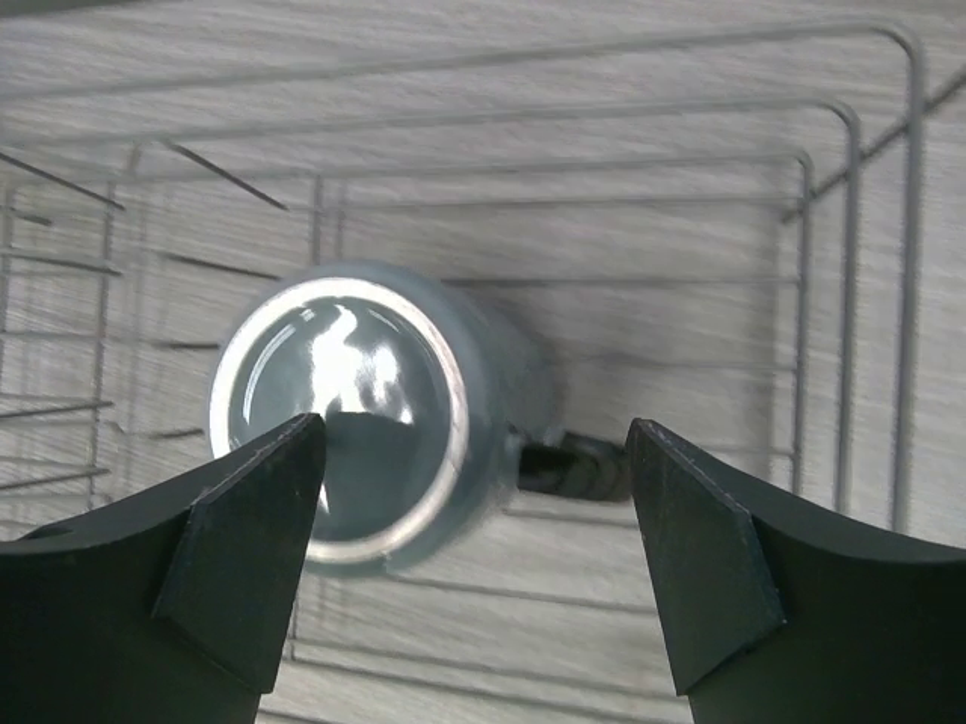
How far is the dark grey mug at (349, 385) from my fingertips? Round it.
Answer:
0.03 meters.
